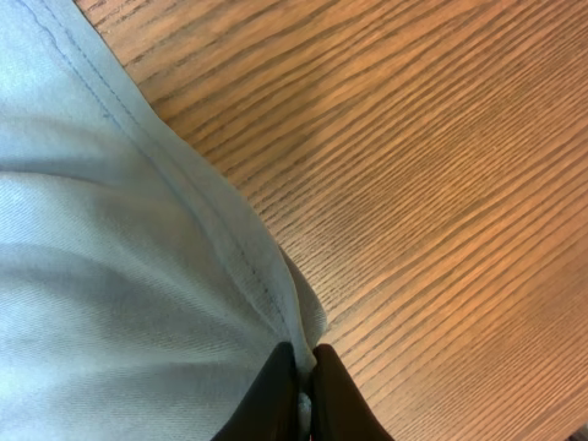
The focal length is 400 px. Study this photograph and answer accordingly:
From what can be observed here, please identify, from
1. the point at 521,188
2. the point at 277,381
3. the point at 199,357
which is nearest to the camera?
the point at 277,381

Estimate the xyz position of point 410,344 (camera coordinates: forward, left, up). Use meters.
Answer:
(0.249, -0.074, -0.078)

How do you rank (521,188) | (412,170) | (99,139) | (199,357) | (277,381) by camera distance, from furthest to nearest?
1. (521,188)
2. (412,170)
3. (199,357)
4. (99,139)
5. (277,381)

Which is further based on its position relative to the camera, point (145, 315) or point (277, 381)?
point (145, 315)

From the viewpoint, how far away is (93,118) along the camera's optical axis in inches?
6.01

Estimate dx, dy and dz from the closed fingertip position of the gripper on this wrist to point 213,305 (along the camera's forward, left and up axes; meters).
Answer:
(0.078, 0.037, -0.002)

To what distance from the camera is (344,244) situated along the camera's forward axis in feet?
0.69

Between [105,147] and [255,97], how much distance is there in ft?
0.21

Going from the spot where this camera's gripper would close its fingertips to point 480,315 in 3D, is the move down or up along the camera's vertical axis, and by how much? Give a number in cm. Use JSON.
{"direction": "down", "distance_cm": 2.8}

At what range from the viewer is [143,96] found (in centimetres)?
15.8

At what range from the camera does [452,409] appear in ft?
0.92

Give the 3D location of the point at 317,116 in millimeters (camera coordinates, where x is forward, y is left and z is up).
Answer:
(184, -11, 48)

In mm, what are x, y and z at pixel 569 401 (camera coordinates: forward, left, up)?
(319, -226, -149)

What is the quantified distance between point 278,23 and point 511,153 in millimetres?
147

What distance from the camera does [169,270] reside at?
0.17 m

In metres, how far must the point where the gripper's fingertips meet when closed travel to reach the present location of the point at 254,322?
0.08

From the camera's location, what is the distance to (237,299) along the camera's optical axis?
6.82 inches

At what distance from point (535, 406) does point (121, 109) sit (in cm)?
35.5

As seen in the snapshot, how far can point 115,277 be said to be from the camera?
16.7cm

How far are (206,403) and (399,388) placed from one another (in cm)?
13.4

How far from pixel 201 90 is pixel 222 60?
1.5cm

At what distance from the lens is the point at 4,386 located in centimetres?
17.5

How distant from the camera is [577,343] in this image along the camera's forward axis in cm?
29.7

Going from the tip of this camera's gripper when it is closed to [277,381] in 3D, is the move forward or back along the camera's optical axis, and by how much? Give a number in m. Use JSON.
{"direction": "back", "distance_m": 0.023}

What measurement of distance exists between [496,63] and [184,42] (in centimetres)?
15.4

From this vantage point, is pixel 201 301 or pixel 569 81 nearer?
pixel 201 301
